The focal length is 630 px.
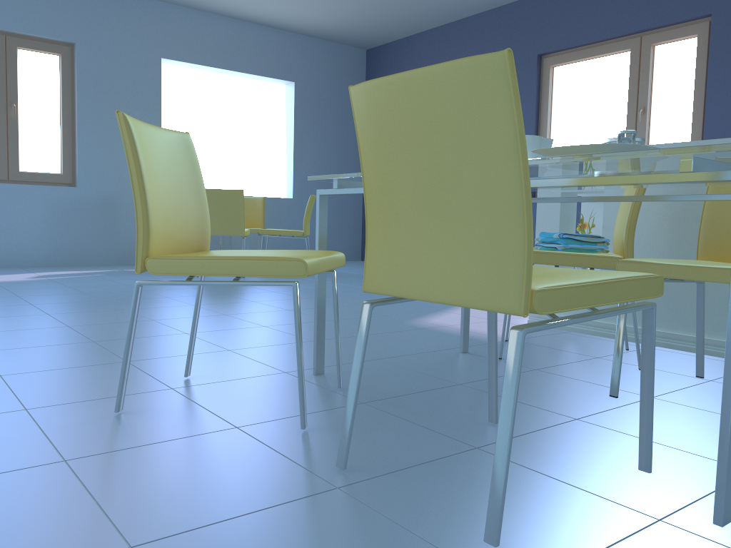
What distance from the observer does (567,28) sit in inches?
210

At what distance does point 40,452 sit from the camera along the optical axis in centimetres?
123

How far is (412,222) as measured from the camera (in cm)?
105

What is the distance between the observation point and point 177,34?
20.0 feet

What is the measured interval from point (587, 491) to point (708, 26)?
4.46 metres

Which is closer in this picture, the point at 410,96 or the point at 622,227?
the point at 410,96

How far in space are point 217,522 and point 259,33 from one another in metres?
6.43

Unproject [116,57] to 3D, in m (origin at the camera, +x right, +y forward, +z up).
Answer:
(-2.27, 5.78, 1.98)

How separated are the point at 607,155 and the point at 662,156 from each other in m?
0.09

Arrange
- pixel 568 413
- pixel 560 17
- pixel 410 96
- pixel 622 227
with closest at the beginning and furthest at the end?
pixel 410 96 < pixel 568 413 < pixel 622 227 < pixel 560 17

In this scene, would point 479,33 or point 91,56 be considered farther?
point 479,33

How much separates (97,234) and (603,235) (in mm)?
4662

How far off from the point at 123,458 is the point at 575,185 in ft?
3.27

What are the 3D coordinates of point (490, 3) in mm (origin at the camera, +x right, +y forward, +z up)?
(1147, 5829, 2488)

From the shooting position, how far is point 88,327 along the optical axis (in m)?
2.62

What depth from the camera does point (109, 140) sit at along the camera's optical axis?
19.0ft

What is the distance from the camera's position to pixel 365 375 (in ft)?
6.27

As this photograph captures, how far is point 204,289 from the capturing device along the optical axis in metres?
4.14

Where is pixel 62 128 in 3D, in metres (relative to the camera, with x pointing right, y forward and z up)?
(-2.68, 5.60, 1.29)

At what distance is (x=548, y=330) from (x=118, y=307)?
2.10 metres

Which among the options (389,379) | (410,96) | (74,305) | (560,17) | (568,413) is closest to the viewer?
(410,96)

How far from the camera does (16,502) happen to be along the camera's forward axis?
3.32 feet

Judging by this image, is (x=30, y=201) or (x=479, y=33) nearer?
(x=30, y=201)
